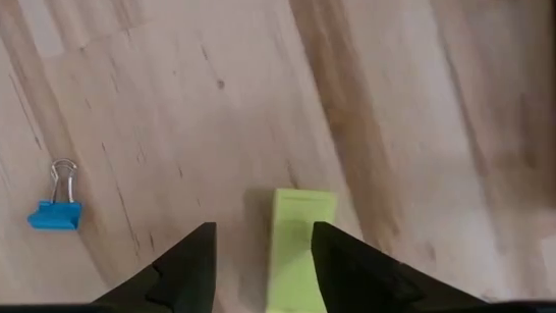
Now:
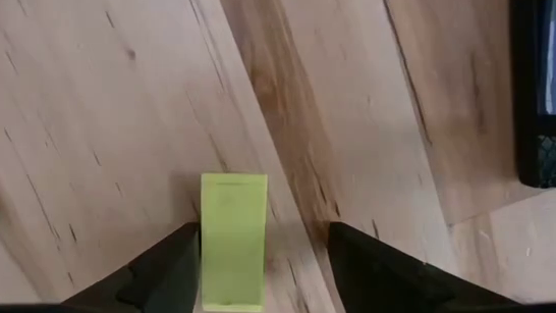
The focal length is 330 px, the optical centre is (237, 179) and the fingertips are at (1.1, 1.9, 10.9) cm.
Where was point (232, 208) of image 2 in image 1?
[301, 221]
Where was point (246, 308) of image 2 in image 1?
out of view
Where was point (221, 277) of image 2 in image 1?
[286, 286]
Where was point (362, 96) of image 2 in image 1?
[423, 133]
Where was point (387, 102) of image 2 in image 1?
[444, 136]
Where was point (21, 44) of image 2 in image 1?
[126, 72]
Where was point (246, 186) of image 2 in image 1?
[316, 201]
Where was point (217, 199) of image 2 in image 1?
[291, 211]
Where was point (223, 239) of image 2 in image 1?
[290, 250]
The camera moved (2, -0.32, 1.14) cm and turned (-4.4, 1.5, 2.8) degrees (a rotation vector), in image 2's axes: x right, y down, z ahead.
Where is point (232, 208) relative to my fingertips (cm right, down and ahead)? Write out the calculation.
Same point in image 1: (301, 221)
Lens distortion: small
With the camera's turn undone = (301, 221) rotated by (4.4, -1.5, -2.8) degrees = (293, 192)
Shift in x = 293 - 232 = 61 px
Pixels from centre = 293 - 237 = 56 px
Depth = (focal length * move right - pixels from centre * move ahead) / shift = (330 * 2 - 56 * 1.14) / 61 = (660 - 63.84) / 61 = 596.16 / 61 = 9.8 cm
Right of the camera = (x - centre x) * depth / focal length = (232 - 237) * 9.8 / 330 = -0.1 cm
Down from the camera = (y - centre y) * depth / focal length = (208 - 179) * 9.8 / 330 = 0.9 cm
From the fingertips = (right, down, depth) - fingertips = (-0.1, 0.9, 9.8) - (1.1, 1.9, 10.9) = (-1.2, -1.0, -1.1) cm
Between the fingers? maybe
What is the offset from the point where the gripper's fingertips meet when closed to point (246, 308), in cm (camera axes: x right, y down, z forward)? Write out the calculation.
Same point in image 1: out of view, so can't triangulate
Depth by eye: about 9.6 cm
Right of the camera = (x - centre x) * depth / focal length = (246 - 237) * 9.6 / 330 = 0.3 cm
Down from the camera = (y - centre y) * depth / focal length = (308 - 179) * 9.6 / 330 = 3.8 cm
From the fingertips = (right, down, depth) - fingertips = (0.3, 3.8, 9.6) - (1.1, 1.9, 10.9) = (-0.8, 1.9, -1.3) cm
Between the fingers? maybe
